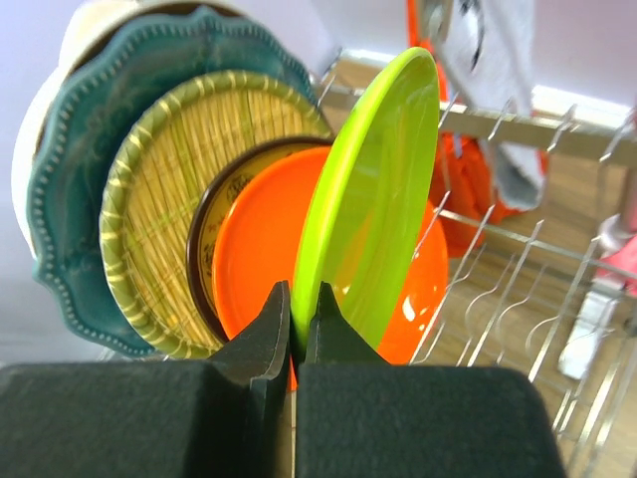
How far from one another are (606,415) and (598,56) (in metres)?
0.46

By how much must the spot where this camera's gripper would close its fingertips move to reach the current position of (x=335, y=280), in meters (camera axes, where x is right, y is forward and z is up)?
(0.012, 0.022, 0.003)

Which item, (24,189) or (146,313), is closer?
(24,189)

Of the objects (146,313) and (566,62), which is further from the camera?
(566,62)

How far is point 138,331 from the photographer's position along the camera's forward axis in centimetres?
19.8

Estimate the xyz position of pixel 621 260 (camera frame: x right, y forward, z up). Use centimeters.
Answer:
(34.5, 44.3, -2.2)

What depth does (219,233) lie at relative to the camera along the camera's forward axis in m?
0.22

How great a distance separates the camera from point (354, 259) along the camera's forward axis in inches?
7.16

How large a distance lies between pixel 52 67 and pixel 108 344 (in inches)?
21.96

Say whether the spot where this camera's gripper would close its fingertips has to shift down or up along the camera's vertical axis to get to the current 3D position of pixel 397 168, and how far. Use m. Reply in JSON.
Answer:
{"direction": "up", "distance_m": 0.054}

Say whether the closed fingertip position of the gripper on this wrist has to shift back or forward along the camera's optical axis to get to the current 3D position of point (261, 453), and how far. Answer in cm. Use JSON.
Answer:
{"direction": "back", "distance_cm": 9.0}

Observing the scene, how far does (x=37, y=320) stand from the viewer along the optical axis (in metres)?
0.73

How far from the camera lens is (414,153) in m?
0.19

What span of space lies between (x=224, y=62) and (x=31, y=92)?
53.2 centimetres

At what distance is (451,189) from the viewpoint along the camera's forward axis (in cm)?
33.4

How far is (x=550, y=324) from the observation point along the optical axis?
1.614 ft

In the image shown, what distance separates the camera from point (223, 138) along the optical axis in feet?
0.74

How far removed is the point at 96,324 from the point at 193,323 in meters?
0.05

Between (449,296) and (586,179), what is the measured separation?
25.1 cm

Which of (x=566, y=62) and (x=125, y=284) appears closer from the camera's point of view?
(x=125, y=284)

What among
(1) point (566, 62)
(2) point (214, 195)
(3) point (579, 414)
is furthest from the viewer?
(1) point (566, 62)

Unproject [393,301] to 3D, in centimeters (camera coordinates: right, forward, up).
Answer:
(3.9, 20.8, -3.2)

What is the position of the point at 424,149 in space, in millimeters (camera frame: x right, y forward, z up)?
(50, 189, 44)

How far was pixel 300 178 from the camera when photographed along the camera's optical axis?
0.23 metres

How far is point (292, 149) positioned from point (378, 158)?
0.09m

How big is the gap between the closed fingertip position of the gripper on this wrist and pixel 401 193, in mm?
78

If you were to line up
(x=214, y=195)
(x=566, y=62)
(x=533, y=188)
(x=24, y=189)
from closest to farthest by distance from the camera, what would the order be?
1. (x=24, y=189)
2. (x=214, y=195)
3. (x=533, y=188)
4. (x=566, y=62)
